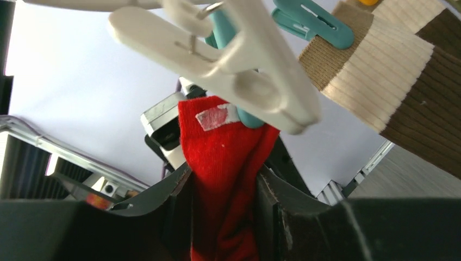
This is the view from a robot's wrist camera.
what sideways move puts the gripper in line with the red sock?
Roughly 0.1 inches to the right for the red sock.
